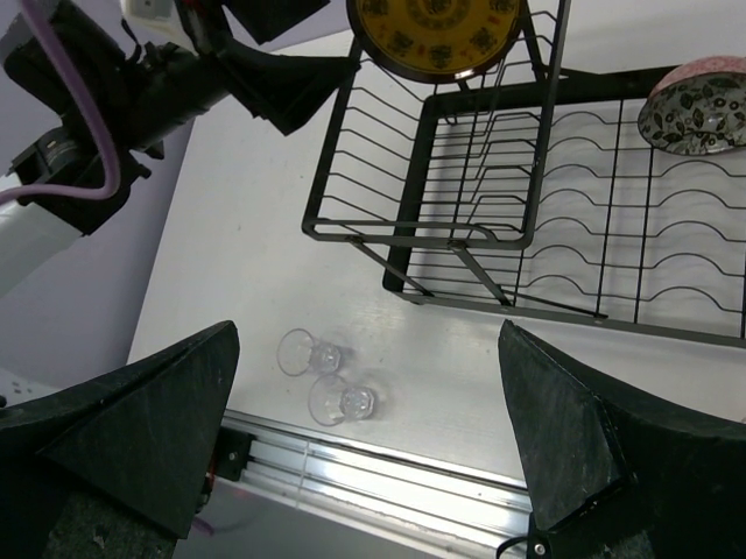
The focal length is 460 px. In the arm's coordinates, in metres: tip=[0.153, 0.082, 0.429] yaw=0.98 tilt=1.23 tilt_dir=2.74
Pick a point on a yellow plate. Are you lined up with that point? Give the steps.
Yellow plate: at (431, 41)
Spot straight below the gripper: (560, 395)
Gap right in the image ≈ -0.046 m
Gap up in the image ≈ 0.311 m
Image right, in the arm's axes = (cos(yaw), sin(yaw)) = (cos(0.98), sin(0.98)) = (0.557, 0.830)
Image up, in the arm's axes = (-sin(yaw), cos(yaw)) = (-0.830, 0.557)
Move = gap right * image right + gap up * image up = -0.046 * (0.557, 0.830) + 0.311 * (-0.830, 0.557) = (-0.284, 0.135) m
Target = tip + move = (0.153, 0.082) + (-0.284, 0.135) = (-0.131, 0.217) m
Length of the move = sqrt((-0.284)^2 + 0.135^2) = 0.314 m
Lined up (within 0.02 m)? 0.314 >= 0.02, so no
